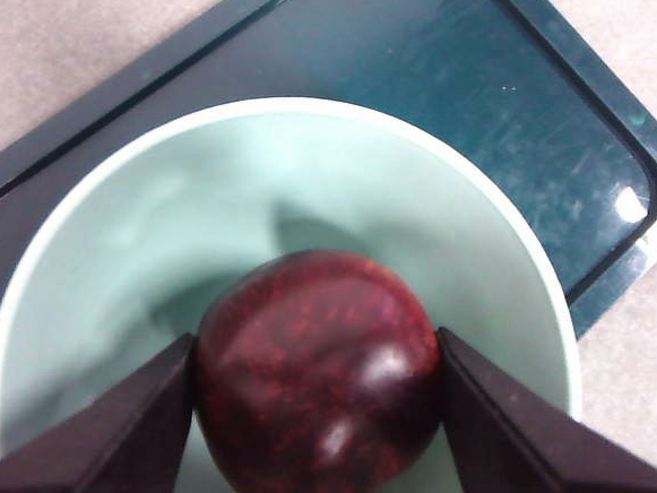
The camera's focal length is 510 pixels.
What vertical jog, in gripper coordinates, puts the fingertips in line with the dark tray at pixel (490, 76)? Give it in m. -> Move 0.055 m up.
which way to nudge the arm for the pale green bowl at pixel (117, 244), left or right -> Left, no doubt.
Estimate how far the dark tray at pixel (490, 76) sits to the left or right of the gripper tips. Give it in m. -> Just about 0.061 m right.
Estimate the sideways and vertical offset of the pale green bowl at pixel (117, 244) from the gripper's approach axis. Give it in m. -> It's 0.052 m left and 0.020 m up.
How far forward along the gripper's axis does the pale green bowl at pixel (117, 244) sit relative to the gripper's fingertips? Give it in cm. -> Around 1.5 cm forward.
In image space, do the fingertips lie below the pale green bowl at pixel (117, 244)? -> Yes.
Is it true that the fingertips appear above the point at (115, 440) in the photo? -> Yes.
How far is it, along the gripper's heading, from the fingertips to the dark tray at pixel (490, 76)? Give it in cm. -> 8.8 cm along the approach axis.
